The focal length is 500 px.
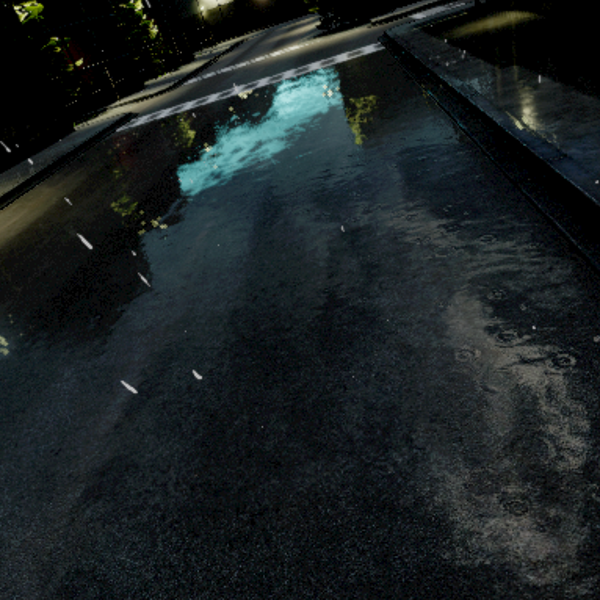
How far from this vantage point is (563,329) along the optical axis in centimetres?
468

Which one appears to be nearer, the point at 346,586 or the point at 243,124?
the point at 346,586

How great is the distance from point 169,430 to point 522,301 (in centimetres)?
384

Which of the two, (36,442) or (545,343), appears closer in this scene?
(545,343)

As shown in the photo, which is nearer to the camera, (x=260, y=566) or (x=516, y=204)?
(x=260, y=566)

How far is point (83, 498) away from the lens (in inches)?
176

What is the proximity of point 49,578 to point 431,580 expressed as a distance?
9.69 feet

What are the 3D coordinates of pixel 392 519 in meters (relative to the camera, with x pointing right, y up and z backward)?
(0.66, -1.56, -3.47)

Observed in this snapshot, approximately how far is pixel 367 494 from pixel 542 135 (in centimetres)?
706

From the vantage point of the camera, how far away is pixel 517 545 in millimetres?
3085

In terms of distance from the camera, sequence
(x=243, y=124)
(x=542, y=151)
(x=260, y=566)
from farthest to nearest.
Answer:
(x=243, y=124)
(x=542, y=151)
(x=260, y=566)

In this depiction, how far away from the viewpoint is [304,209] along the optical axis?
9.29 m

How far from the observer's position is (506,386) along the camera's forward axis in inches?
168

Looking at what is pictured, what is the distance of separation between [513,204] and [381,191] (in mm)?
2442

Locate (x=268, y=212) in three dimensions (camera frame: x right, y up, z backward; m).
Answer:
(-0.60, 1.65, -9.69)

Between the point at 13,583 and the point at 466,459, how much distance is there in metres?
3.73

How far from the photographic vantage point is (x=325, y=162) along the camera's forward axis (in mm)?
11475

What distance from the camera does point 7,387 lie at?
666 cm

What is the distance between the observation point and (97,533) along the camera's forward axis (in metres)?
4.07

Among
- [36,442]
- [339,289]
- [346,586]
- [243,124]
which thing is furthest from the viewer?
[243,124]

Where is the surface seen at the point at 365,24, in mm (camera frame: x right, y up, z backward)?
(4755, 19832, -37852)

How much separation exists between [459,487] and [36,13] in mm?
42067

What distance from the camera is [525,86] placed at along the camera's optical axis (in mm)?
11063
